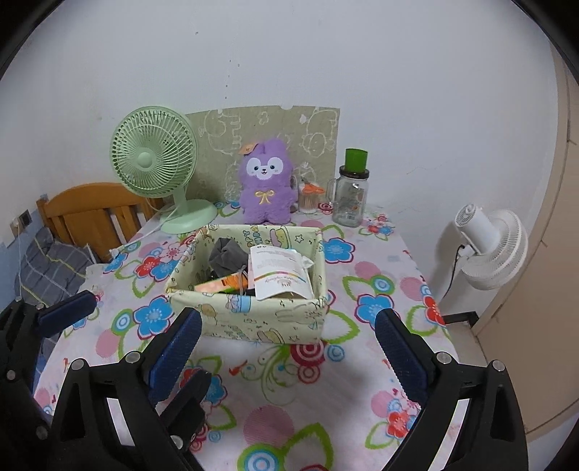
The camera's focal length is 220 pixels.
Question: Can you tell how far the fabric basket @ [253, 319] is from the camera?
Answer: 24.9 cm

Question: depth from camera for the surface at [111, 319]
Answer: 29.7 cm

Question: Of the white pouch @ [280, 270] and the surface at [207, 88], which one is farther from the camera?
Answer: the surface at [207, 88]

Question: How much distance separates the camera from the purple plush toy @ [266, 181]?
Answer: 51.3 cm

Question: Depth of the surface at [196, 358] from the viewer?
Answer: 26.4 cm

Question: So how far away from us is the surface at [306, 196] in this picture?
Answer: 56.7 cm

